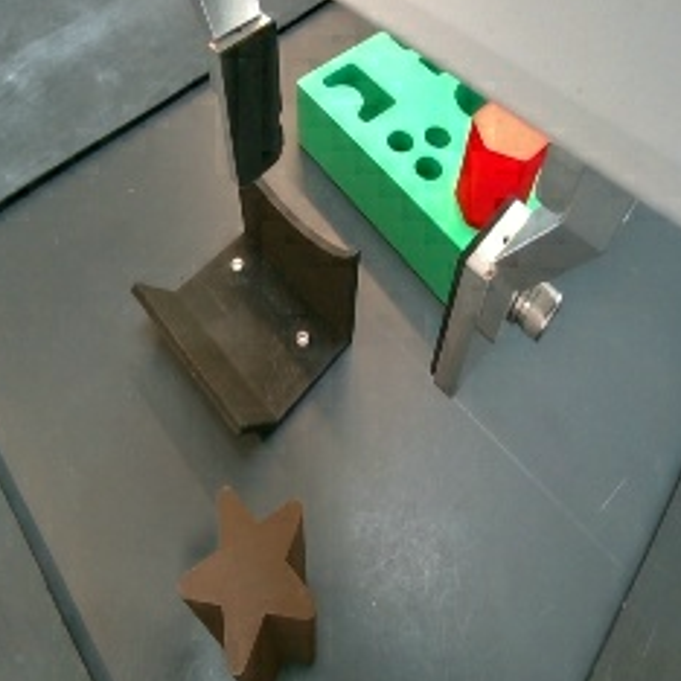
From the viewpoint of this photo, the surface at (106, 103) is 43 centimetres away.
Comparing the surface at (71, 539) and the surface at (184, 103), the smaller distance from the camera belongs to the surface at (71, 539).
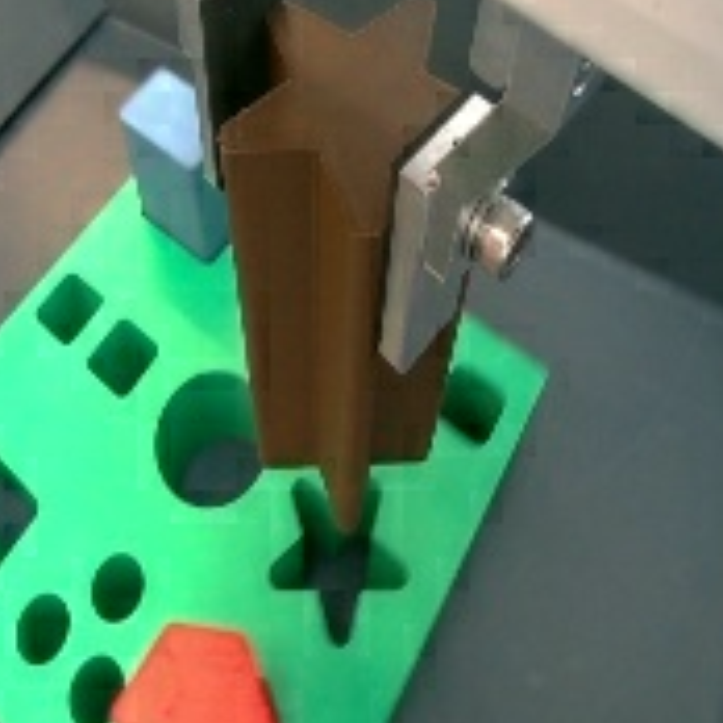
From the viewpoint of this photo, the surface at (81, 338) is 31 centimetres away.
Comparing the surface at (405, 712) and the surface at (546, 413), the smaller distance from the camera belongs to the surface at (405, 712).
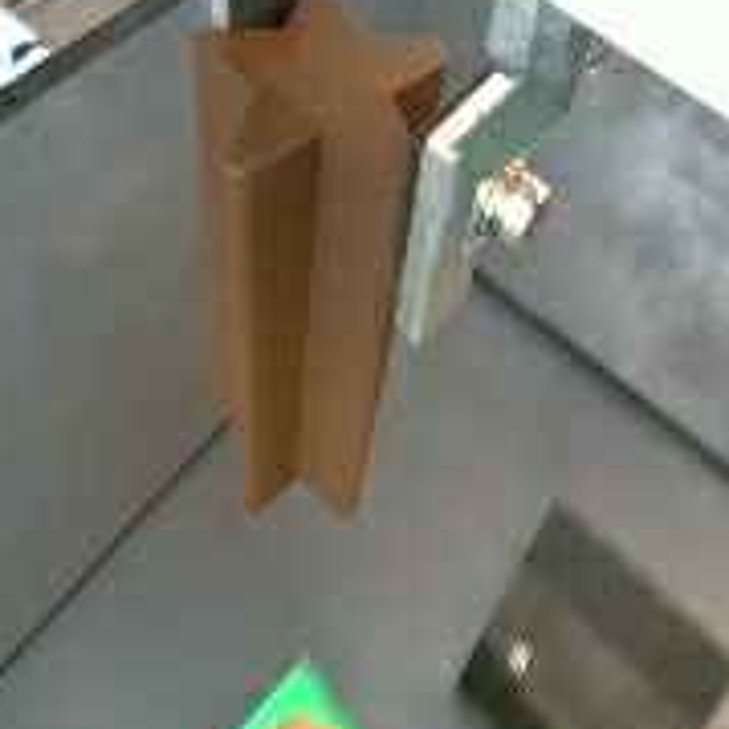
From the viewpoint of this photo, the surface at (315, 217) is 13 centimetres away.
Comparing the surface at (197, 197) and the surface at (388, 213), the smaller distance from the camera belongs to the surface at (388, 213).
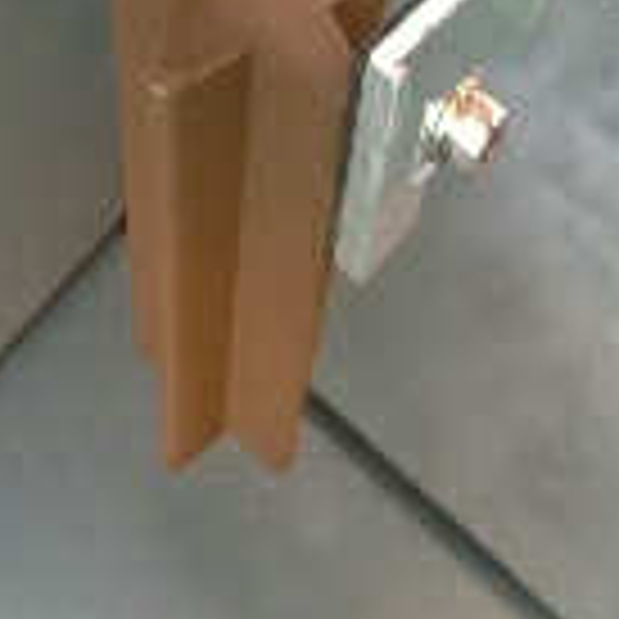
From the viewpoint of this photo, the surface at (363, 463) is 35 centimetres away.
Comparing the surface at (29, 110) and the surface at (277, 359), the smaller distance from the camera belongs to the surface at (277, 359).
